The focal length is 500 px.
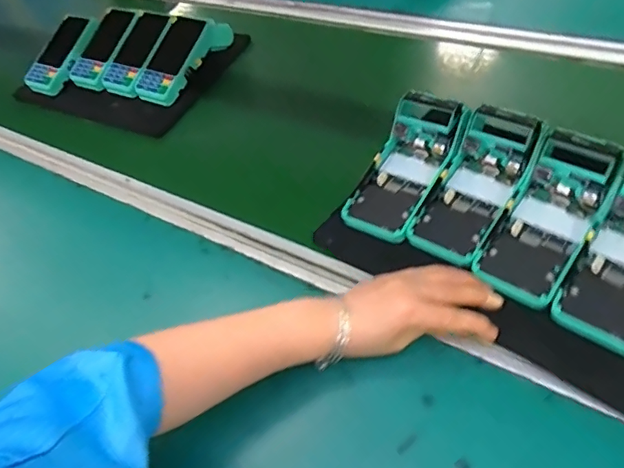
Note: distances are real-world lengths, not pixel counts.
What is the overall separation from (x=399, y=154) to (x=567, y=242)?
207 mm

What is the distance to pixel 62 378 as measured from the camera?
1.173ft

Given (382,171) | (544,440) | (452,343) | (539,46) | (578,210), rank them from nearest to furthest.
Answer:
(544,440), (452,343), (578,210), (382,171), (539,46)

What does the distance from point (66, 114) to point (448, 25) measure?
1.973 feet

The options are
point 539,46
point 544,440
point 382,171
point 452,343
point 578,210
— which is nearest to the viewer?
point 544,440

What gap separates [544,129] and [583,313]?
187 millimetres

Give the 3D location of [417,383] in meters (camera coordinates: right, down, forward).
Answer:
(0.091, 0.129, 0.432)

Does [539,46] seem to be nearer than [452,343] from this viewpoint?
No

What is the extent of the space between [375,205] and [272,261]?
0.422 ft

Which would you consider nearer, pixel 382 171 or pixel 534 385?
pixel 534 385

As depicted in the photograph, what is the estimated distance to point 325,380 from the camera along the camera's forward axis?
1.438ft

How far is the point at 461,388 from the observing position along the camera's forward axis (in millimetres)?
426

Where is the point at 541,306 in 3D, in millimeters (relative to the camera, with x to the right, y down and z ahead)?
(201, 64, 438)

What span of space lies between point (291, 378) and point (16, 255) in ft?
1.73

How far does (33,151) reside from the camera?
0.67 m

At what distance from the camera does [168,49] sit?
79.2 cm

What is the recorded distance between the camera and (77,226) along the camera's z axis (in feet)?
2.34

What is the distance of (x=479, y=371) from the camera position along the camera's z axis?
0.43 meters

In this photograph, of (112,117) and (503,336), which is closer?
(503,336)

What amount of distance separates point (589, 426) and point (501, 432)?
66 millimetres

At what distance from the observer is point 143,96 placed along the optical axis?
759 mm

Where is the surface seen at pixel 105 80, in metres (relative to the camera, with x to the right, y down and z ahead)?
(-0.322, -0.240, 0.781)

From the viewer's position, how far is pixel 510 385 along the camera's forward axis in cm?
41.9
